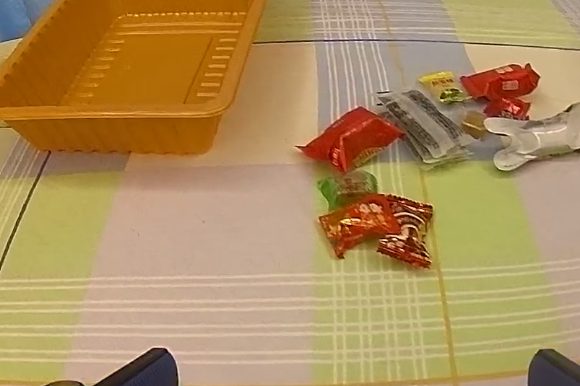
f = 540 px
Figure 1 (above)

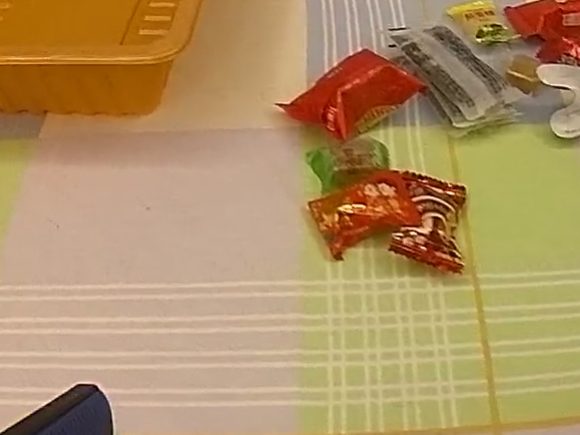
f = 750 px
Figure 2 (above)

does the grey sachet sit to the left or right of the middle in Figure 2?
right

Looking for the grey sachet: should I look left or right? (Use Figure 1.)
right

